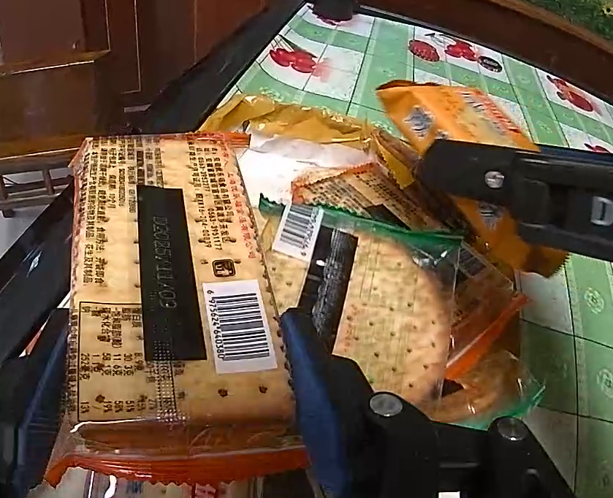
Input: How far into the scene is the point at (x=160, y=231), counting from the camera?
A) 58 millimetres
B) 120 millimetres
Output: B)
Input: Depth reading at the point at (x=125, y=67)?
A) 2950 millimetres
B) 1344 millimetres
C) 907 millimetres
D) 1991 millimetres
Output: B)
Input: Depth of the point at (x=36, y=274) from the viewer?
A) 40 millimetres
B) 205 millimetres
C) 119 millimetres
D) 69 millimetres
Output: B)
